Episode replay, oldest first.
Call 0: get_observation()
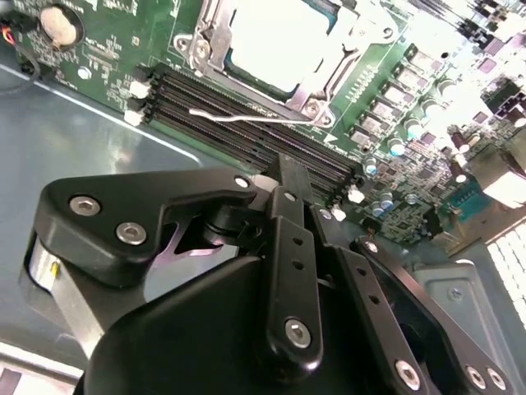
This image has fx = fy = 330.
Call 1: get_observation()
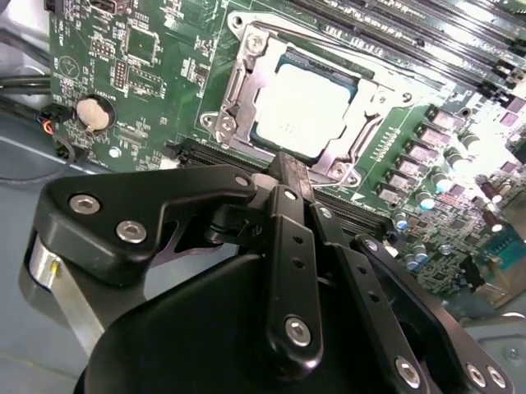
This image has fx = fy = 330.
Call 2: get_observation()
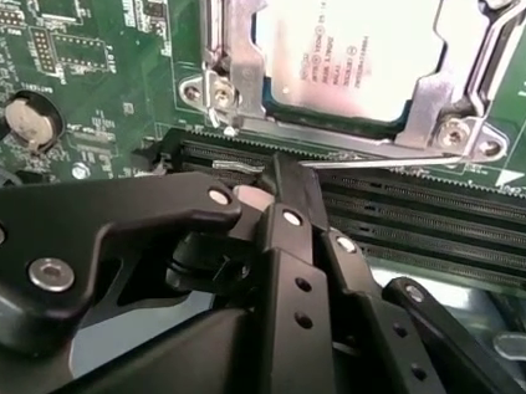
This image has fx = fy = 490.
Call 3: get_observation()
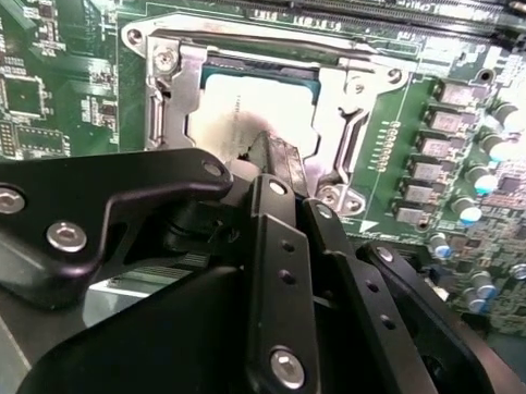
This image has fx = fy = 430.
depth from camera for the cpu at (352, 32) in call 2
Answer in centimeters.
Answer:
Its depth is about 13.1 centimeters.
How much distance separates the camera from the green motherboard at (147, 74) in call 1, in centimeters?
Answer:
About 18.3 centimeters from the camera.
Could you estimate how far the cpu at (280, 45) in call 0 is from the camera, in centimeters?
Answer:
Its depth is about 16.8 centimeters.
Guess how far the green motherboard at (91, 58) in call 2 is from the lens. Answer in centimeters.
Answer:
Approximately 16.7 centimeters.
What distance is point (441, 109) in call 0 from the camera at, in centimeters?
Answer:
17.7 centimeters, roughly.
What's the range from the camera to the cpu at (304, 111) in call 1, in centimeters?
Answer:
About 17.3 centimeters from the camera.
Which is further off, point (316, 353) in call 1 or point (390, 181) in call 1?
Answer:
Point (390, 181) in call 1 is farther.
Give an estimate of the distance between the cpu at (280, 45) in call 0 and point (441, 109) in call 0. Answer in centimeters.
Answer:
Straight line: 9.4 centimeters.
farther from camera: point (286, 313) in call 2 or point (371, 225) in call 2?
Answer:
Point (371, 225) in call 2 is the more distant one.
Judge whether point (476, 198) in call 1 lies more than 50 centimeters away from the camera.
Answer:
no
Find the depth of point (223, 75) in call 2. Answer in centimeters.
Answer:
Somewhere near 15.2 centimeters.
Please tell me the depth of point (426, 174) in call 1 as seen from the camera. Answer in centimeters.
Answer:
19.2 centimeters from the camera.
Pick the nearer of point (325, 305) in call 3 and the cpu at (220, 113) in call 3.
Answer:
Looks like point (325, 305) in call 3.
